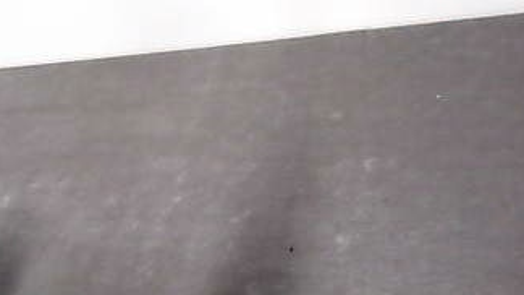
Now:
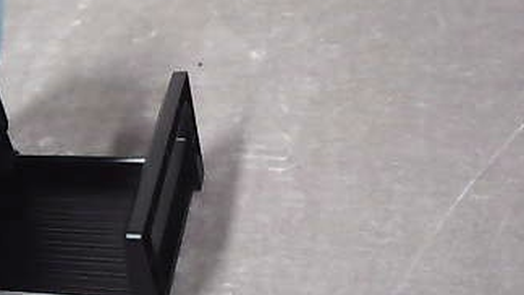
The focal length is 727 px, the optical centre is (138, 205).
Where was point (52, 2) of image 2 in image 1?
[153, 175]
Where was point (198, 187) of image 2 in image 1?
out of view
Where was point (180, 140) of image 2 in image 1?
out of view
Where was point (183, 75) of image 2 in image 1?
out of view
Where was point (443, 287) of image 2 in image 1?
out of view
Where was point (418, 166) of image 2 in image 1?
out of view
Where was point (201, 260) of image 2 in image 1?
out of view
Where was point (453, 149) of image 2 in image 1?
out of view
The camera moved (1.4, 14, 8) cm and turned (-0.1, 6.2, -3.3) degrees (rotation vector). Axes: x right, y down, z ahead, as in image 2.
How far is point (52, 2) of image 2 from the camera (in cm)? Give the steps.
Match in image 1: (153, 175)
Lens distortion: small
With the camera's turn undone = (153, 175) rotated by (0.1, -6.2, 3.3) degrees = (76, 172)
Disparity in y = 172 - 2 = 170 px
Pixels from centre = 172 - 205 = -33 px
Depth = (focal length × move down - pixels from centre × move ahead) / disparity = (727 × 14 - (-33) × 8) / 170 = (10178 - (-264)) / 170 = 10442 / 170 = 61.4 cm
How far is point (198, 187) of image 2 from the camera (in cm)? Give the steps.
Match in image 1: out of view, so can't triangulate
Estimated depth ≈ 43.1 cm
